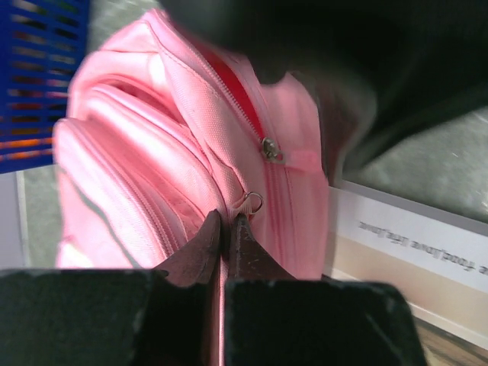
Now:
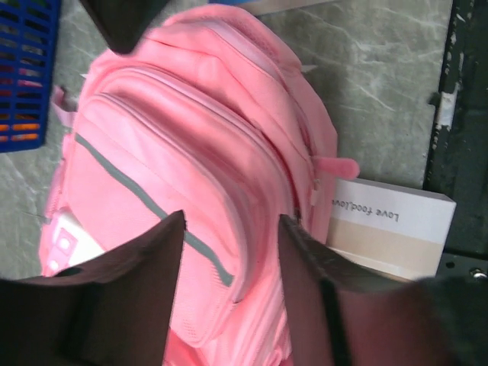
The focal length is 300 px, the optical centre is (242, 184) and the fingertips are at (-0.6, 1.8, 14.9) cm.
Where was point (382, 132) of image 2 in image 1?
[475, 153]
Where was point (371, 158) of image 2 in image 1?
[458, 185]
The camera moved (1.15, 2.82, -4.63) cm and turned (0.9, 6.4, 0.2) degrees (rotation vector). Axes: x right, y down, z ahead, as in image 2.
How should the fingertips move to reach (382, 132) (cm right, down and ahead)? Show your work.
Same point in image 1: (475, 153)
Lens distortion: small
Corrected for the turn = (475, 153) rotated by (-0.9, -6.4, -0.2) degrees = (425, 159)
Shift in x = 425 − 382 = 43 px
Pixels from centre = 425 − 242 = 183 px
Depth = (focal length × move right − pixels from centre × move ahead) / shift = (300 × 1.15 − 183 × (-4.63)) / 43 = (345 − (-847.29)) / 43 = 1192.29 / 43 = 27.7 cm
Right of the camera = (x − centre x) × depth / focal length = (382 − 242) × 27.7 / 300 = 12.9 cm
Down from the camera = (y − centre y) × depth / focal length = (132 − 184) × 27.7 / 300 = -4.8 cm
Offset = (right, down, depth) − fingertips = (12.9, -4.8, 27.7) − (-0.6, 1.8, 14.9) = (13.5, -6.6, 12.8) cm
Would closing now pinch that exact spot? no
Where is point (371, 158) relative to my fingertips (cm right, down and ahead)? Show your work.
Same point in image 1: (458, 185)
Lens distortion: small
Corrected for the turn = (458, 185) rotated by (-0.9, -6.4, -0.2) degrees = (411, 189)
Shift in x = 411 − 371 = 40 px
Pixels from centre = 411 − 242 = 169 px
Depth = (focal length × move right − pixels from centre × move ahead) / shift = (300 × 1.15 − 169 × (-4.63)) / 40 = (345 − (-782.47)) / 40 = 1127.47 / 40 = 28.2 cm
Right of the camera = (x − centre x) × depth / focal length = (371 − 242) × 28.2 / 300 = 12.1 cm
Down from the camera = (y − centre y) × depth / focal length = (158 − 184) × 28.2 / 300 = -2.4 cm
Offset = (right, down, depth) − fingertips = (12.1, -2.4, 28.2) − (-0.6, 1.8, 14.9) = (12.7, -4.2, 13.3) cm
Would closing now pinch that exact spot? no
